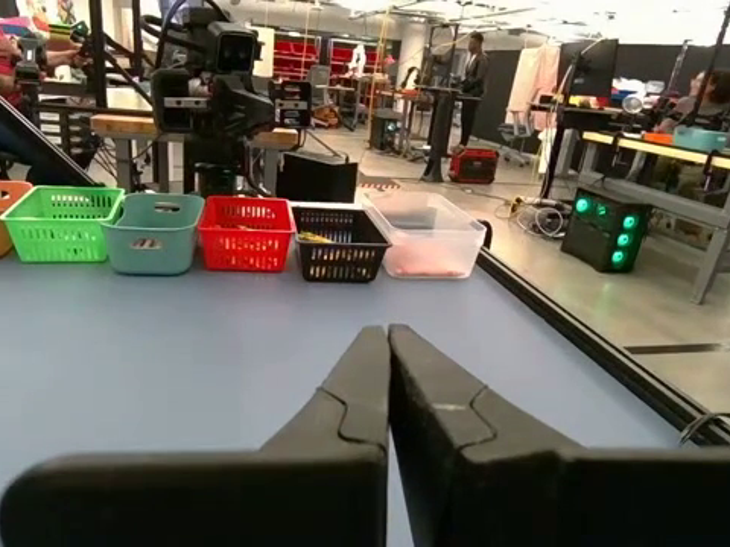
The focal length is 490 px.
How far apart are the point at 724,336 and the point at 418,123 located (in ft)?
11.72

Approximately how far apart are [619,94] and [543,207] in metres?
0.94

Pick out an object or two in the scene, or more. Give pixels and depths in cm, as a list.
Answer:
- red bin (248, 233): 56.4 cm

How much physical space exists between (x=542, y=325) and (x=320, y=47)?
5007mm

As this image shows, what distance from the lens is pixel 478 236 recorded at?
624 millimetres

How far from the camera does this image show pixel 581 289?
117.43 inches

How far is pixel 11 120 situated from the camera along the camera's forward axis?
606 millimetres

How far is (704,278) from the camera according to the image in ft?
9.65

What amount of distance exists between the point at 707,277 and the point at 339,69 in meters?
3.69

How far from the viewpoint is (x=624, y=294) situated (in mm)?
2973

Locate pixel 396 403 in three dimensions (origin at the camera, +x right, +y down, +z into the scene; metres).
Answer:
(0.005, 0.023, 0.087)

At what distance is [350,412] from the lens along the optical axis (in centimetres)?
6.8

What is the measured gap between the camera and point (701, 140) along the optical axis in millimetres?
2894

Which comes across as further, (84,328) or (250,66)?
(250,66)

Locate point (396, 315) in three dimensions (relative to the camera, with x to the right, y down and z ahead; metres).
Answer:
(0.032, 0.044, 0.522)

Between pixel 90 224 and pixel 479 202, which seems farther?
pixel 479 202

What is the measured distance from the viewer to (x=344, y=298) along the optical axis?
548mm

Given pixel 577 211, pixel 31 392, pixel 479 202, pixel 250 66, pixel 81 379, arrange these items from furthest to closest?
pixel 479 202 > pixel 577 211 > pixel 250 66 > pixel 81 379 > pixel 31 392
